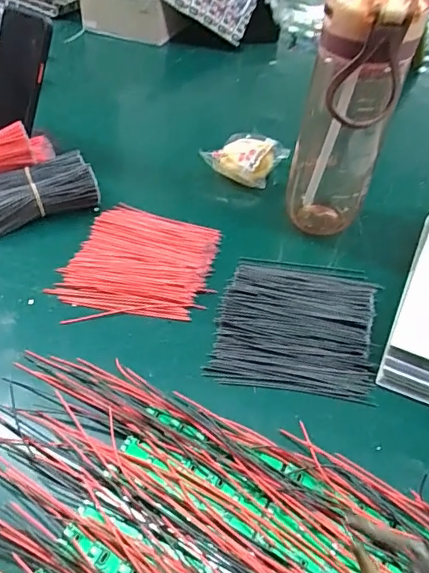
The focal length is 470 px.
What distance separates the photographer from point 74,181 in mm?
475

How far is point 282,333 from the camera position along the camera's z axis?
382 millimetres

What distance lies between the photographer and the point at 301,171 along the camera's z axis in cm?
49.0

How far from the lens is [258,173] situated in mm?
528

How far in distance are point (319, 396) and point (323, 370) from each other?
0.073ft

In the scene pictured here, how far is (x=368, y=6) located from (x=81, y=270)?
11.54 inches

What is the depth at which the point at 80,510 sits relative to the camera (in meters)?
0.27

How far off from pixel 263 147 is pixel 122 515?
402mm

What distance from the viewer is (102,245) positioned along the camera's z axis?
1.454ft

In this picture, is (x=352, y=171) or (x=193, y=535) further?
(x=352, y=171)

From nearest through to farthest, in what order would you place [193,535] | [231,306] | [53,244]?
1. [193,535]
2. [231,306]
3. [53,244]

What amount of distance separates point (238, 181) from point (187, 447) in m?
0.33

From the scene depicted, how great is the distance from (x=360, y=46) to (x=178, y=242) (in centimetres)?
20.7

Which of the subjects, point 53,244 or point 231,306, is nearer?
point 231,306

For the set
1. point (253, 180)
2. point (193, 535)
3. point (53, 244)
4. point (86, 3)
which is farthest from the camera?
point (86, 3)

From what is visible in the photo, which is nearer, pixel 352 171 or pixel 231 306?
pixel 231 306

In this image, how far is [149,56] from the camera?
2.670ft

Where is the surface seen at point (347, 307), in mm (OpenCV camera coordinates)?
(110, 19, 401)

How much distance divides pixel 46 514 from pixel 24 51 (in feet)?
1.73

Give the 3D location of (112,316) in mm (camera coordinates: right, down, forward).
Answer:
(-88, 26, 392)

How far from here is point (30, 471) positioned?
0.952ft

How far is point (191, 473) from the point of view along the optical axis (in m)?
0.29

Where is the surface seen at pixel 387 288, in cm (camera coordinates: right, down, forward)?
(15.2, 0.3, 42.9)
